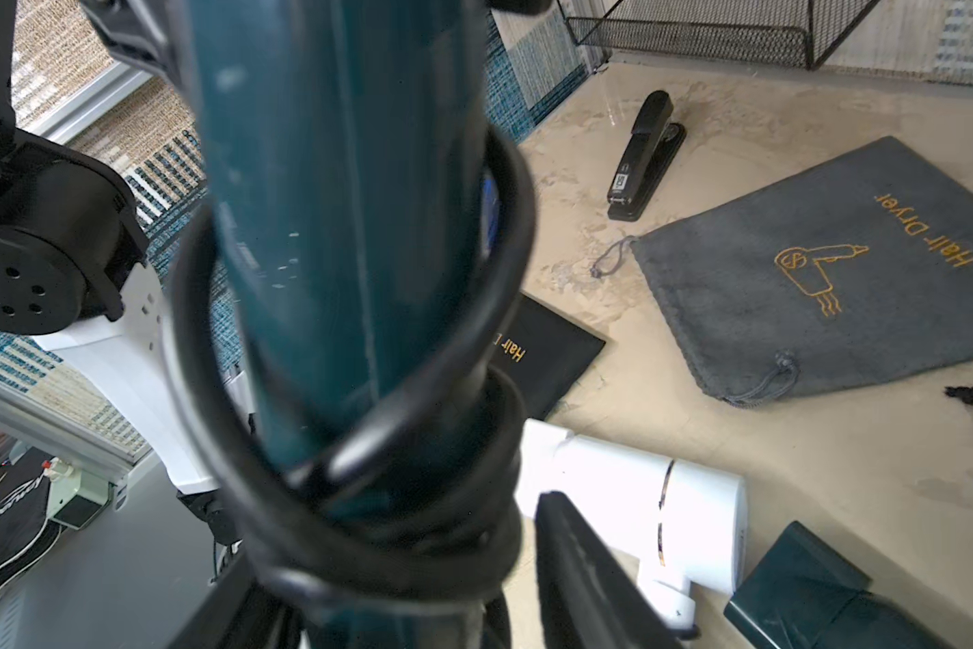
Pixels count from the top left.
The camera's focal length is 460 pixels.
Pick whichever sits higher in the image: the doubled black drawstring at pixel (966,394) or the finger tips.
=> the doubled black drawstring at pixel (966,394)
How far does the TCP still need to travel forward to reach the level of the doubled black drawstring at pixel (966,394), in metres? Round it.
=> about 0.18 metres
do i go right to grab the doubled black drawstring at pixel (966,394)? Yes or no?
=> yes
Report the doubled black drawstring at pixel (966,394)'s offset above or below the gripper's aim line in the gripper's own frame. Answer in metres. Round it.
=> down 0.13 metres
